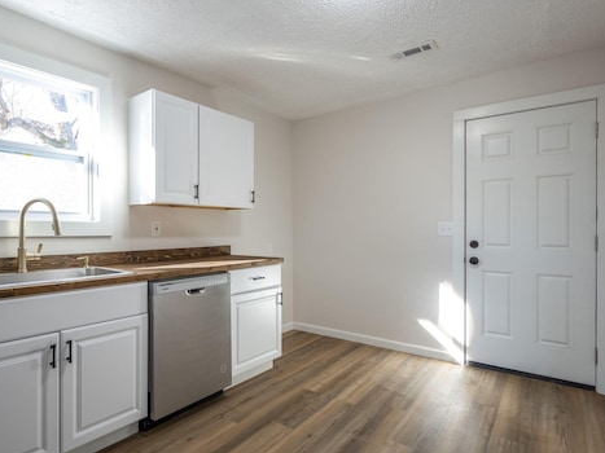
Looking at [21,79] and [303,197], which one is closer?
[21,79]

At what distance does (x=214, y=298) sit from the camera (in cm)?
228

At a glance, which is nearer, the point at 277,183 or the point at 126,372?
the point at 126,372

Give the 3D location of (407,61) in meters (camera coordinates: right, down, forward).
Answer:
(0.76, -1.23, 2.77)

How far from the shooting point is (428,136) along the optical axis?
131 inches

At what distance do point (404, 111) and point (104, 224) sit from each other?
2.74 metres

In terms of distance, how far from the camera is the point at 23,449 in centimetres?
143

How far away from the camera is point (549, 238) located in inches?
113

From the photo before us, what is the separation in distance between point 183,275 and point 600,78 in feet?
10.2

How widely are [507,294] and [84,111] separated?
340 cm

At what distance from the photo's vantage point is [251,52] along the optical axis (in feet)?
8.23

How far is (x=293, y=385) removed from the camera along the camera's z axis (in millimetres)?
2666

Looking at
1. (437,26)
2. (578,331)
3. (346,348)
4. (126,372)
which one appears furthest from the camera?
(346,348)

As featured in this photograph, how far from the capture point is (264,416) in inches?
87.0

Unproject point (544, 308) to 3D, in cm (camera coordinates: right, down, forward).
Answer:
(176, 61, 290)

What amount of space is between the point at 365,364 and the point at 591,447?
4.70 feet

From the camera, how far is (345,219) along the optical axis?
379 centimetres

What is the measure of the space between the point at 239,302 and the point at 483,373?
6.64 ft

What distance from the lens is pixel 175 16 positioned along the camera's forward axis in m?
2.02

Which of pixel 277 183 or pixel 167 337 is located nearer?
pixel 167 337

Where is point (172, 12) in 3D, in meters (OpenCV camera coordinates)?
(-0.75, -1.23, 1.98)

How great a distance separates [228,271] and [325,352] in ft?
4.87

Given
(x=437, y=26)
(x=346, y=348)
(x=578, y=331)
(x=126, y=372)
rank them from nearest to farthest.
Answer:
(x=126, y=372) → (x=437, y=26) → (x=578, y=331) → (x=346, y=348)
